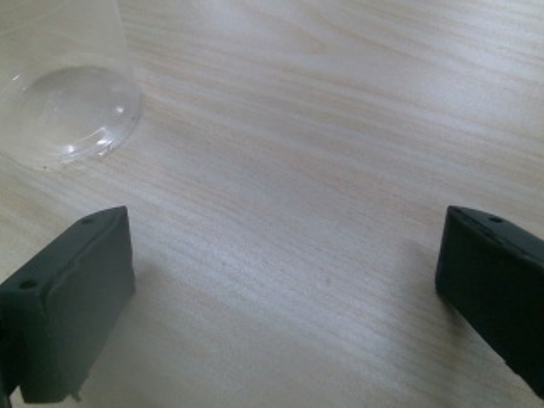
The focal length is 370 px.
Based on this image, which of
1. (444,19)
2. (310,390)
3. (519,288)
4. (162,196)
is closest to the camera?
(519,288)

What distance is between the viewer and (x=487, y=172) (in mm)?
123

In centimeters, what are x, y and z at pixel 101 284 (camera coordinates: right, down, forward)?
(-3.4, 1.6, 7.1)

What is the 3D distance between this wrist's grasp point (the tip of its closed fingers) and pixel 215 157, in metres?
0.032

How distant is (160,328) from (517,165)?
12.2cm

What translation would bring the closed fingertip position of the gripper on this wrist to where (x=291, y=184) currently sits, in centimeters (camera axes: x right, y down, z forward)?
(0.3, -1.3, 0.5)

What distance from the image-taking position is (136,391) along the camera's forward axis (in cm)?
8.8

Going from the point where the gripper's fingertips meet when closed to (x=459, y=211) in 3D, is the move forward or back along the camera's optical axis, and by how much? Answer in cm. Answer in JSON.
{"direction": "back", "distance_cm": 2.7}

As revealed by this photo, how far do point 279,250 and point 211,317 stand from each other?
0.026m

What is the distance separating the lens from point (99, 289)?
71 mm

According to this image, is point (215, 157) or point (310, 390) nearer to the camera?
point (310, 390)

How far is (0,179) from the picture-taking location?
0.372 feet

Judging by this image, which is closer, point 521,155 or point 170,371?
point 170,371

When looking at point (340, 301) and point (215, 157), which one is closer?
point (340, 301)

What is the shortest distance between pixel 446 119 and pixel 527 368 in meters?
0.089

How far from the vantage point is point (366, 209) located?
114mm

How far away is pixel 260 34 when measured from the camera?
0.150 m

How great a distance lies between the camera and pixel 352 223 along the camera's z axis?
0.112 meters

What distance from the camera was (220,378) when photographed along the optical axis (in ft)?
0.296

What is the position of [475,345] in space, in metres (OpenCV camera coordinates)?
(0.052, 0.036, 0.097)

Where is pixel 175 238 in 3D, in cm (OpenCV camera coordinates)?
(-2.8, 1.0, 10.7)

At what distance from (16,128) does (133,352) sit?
81 millimetres

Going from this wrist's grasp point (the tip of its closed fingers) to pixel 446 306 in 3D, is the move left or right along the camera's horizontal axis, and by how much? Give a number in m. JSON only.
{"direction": "right", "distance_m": 0.044}

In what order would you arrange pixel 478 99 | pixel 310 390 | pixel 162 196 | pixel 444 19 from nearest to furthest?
pixel 310 390, pixel 162 196, pixel 478 99, pixel 444 19

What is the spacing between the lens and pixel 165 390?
0.088 meters

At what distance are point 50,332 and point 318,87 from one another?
116 millimetres

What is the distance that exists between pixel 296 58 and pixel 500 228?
9.8 centimetres
